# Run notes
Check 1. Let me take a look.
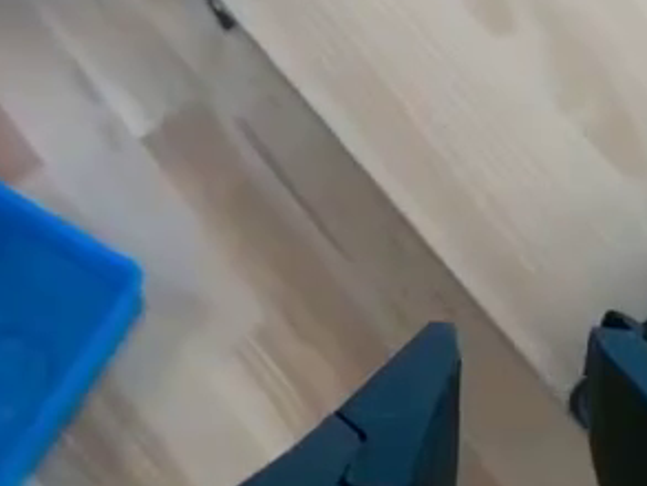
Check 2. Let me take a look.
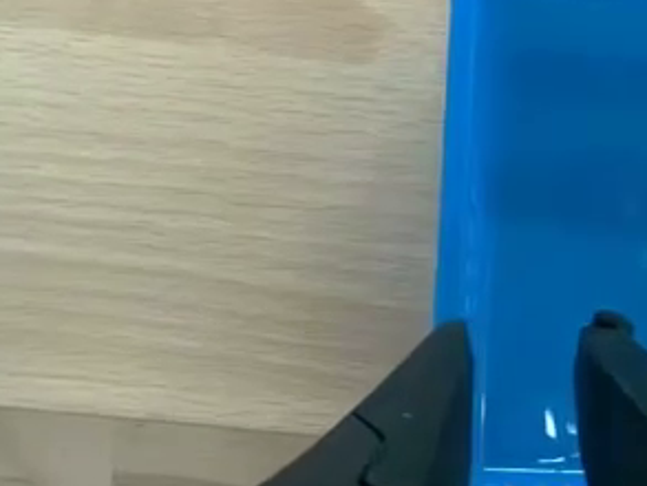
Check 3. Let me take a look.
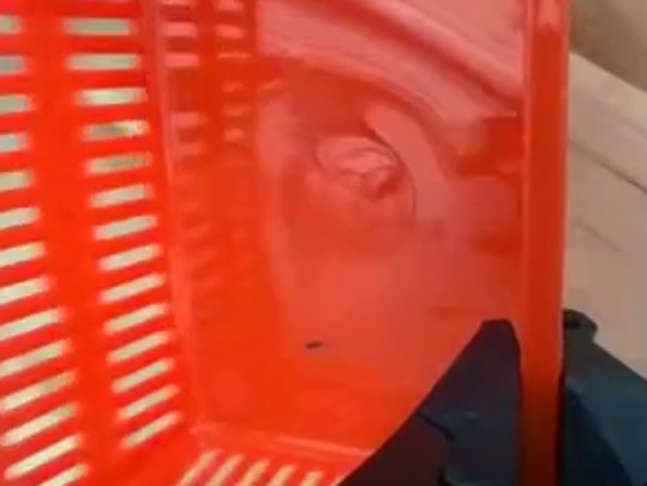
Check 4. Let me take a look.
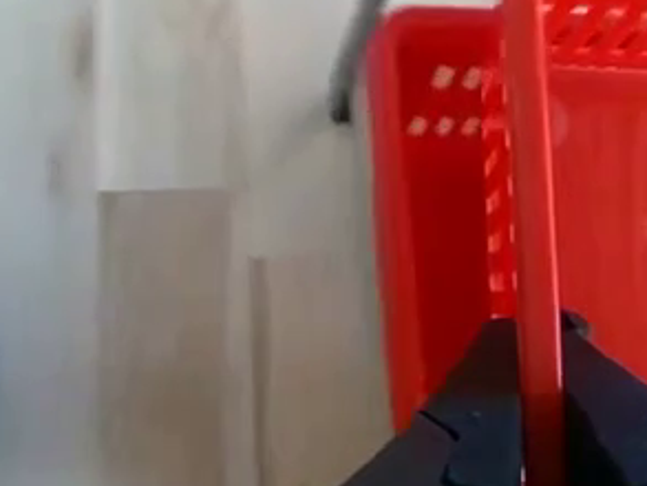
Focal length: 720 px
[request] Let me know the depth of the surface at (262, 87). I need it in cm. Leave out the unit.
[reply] 24.5
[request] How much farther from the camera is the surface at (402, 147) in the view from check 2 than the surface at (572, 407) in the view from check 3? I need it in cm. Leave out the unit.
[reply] 10.4
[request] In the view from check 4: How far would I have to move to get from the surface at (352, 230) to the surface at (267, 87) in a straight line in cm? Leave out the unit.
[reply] 5.5
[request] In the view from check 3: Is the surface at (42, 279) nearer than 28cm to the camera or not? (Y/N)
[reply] Y
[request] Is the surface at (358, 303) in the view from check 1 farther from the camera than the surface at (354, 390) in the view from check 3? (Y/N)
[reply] Y
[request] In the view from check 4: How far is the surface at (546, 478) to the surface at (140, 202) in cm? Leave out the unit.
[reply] 18.0
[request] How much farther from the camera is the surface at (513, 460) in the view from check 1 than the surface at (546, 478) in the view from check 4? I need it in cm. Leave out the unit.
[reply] 27.8
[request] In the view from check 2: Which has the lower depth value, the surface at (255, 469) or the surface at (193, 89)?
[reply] surface at (193, 89)
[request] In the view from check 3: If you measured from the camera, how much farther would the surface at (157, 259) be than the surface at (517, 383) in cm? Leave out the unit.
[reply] 11.4
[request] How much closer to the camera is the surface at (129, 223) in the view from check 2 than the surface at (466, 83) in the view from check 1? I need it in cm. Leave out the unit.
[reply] 15.8
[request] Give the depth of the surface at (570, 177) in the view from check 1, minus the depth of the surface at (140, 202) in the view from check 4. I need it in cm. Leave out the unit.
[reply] 9.6
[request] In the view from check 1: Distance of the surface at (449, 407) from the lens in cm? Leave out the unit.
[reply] 7.9
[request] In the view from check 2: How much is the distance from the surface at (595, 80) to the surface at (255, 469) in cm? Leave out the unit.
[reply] 15.1
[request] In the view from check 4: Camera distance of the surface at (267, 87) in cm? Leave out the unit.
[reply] 24.5
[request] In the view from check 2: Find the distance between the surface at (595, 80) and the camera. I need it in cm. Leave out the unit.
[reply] 17.4
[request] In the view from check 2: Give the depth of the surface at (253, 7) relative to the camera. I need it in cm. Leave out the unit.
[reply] 18.7
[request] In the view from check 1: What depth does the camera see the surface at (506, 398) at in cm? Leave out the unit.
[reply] 36.3
